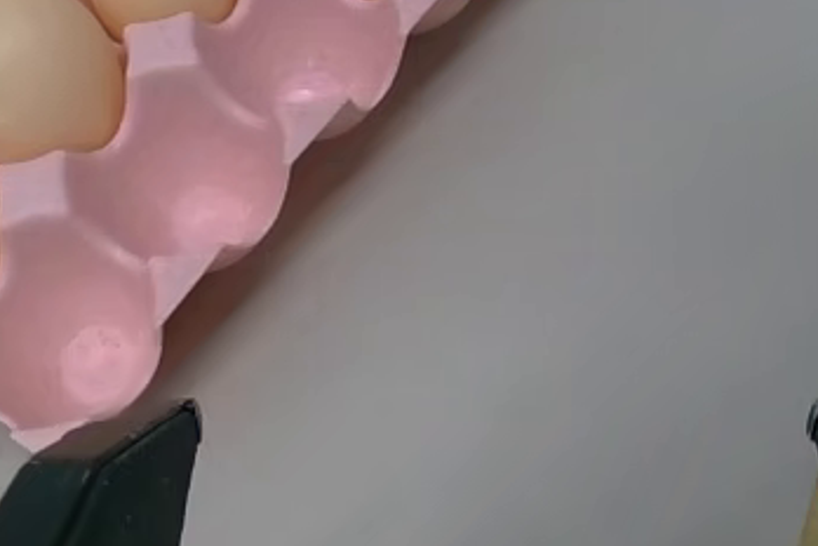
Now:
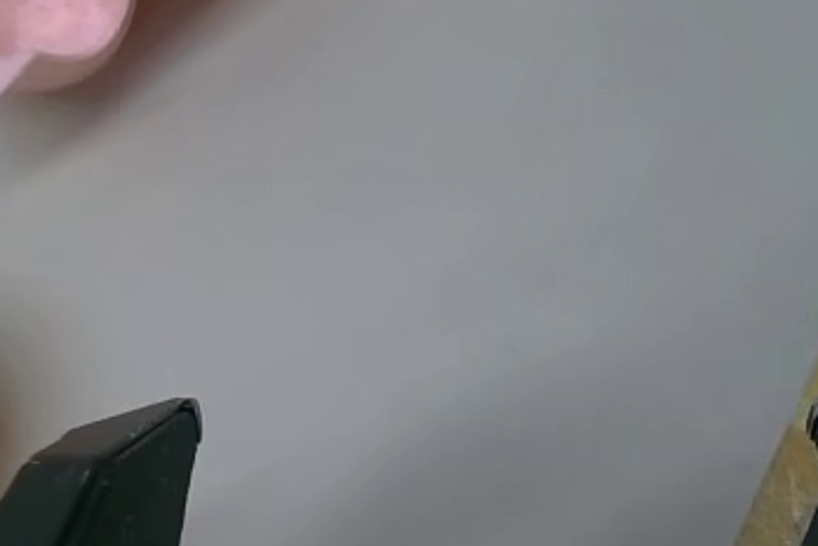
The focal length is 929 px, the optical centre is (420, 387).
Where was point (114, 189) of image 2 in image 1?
hidden
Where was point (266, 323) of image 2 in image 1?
out of view
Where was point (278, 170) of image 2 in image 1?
[299, 472]
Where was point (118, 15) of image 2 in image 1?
[153, 365]
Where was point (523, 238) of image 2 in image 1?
[516, 511]
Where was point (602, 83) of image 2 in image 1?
[568, 360]
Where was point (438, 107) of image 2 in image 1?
[430, 398]
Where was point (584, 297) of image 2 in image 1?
out of view
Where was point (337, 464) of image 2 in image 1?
out of view
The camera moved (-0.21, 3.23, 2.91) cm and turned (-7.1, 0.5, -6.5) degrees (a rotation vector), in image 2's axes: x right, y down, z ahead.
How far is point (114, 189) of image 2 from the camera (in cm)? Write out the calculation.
Match in image 1: hidden, so can't triangulate
Depth by eye ≈ 18.0 cm
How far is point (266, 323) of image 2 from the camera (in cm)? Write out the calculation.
Match in image 1: out of view, so can't triangulate
Depth by eye ≈ 17.0 cm
